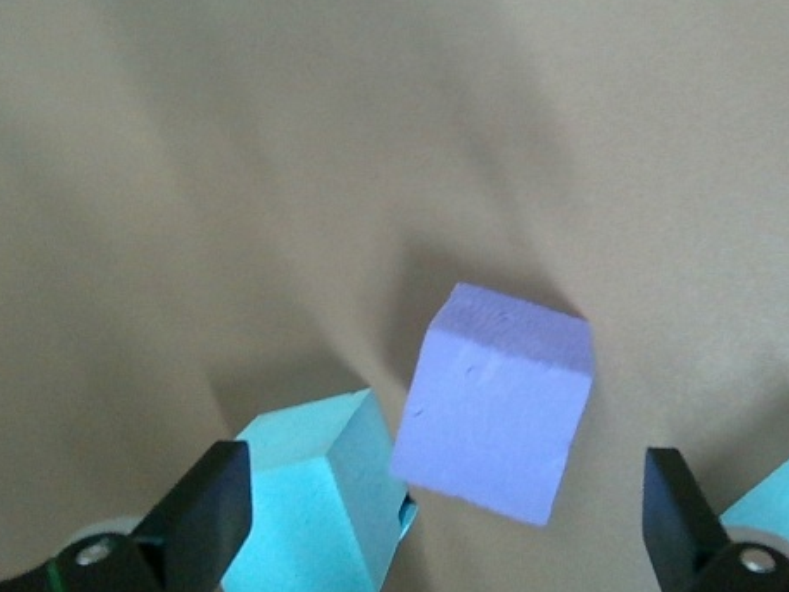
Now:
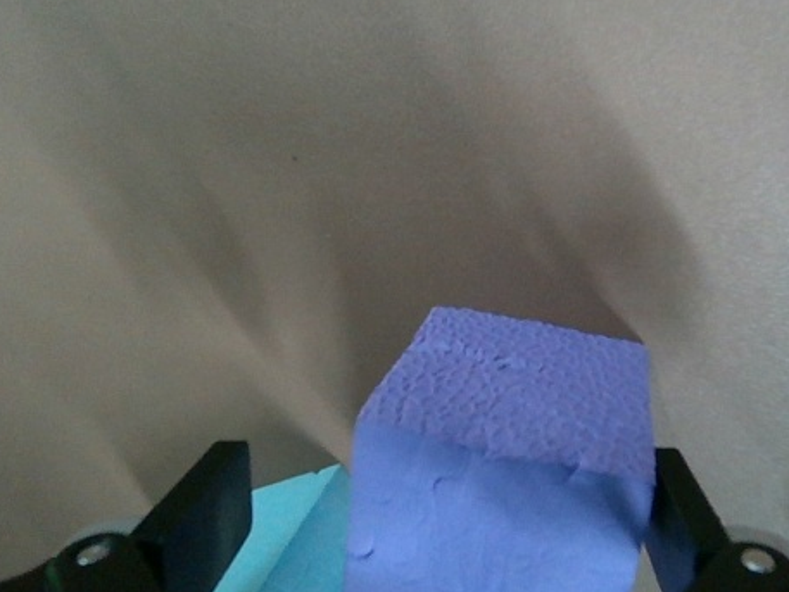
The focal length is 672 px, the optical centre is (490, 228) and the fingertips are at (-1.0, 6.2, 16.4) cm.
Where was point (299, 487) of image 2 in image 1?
[340, 403]
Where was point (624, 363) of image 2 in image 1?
[576, 328]
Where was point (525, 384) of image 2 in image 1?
[519, 328]
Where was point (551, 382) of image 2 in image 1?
[534, 330]
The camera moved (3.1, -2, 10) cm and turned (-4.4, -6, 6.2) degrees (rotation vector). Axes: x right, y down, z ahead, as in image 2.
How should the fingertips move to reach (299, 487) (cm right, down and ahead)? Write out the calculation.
In image 1: (340, 403)
Lens distortion: small
Without the rotation = (340, 403) rotated by (4.4, 6, -6.2) degrees = (431, 357)
Parallax in x = 431 − 299 = 132 px
Pixels from centre = 431 − 490 = -59 px
Depth = (focal length × move right − pixels from centre × move ahead) / parallax = (672 × 3.1 − (-59) × 10) / 132 = (2083.2 − (-590)) / 132 = 2673.2 / 132 = 20.3 cm
Right of the camera = (x − centre x) × depth / focal length = (299 − 490) × 20.3 / 672 = -5.8 cm
Down from the camera = (y − centre y) × depth / focal length = (487 − 228) × 20.3 / 672 = 7.8 cm
Offset = (right, down, depth) − fingertips = (-5.8, 7.8, 20.3) − (-1.0, 6.2, 16.4) = (-4.8, 1.6, 3.9) cm
Would the fingertips close on that exact spot? no
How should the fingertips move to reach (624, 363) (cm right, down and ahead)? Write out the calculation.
In image 1: (576, 328)
Lens distortion: small
Without the rotation = (576, 328) rotated by (4.4, 6, -6.2) degrees = (655, 263)
Parallax in y = 263 − 363 = -100 px
Pixels from centre = 263 − 228 = 35 px
Depth = (focal length × move down − pixels from centre × move ahead) / parallax = (672 × (-2) − 35 × 10) / (-100) = (-1344 − 350) / (-100) = -1694 / (-100) = 16.9 cm
Right of the camera = (x − centre x) × depth / focal length = (624 − 490) × 16.9 / 672 = 3.4 cm
Down from the camera = (y − centre y) × depth / focal length = (363 − 228) × 16.9 / 672 = 3.4 cm
Offset = (right, down, depth) − fingertips = (3.4, 3.4, 16.9) − (-1.0, 6.2, 16.4) = (4.4, -2.8, 0.5) cm
Would the fingertips close on that exact spot? no
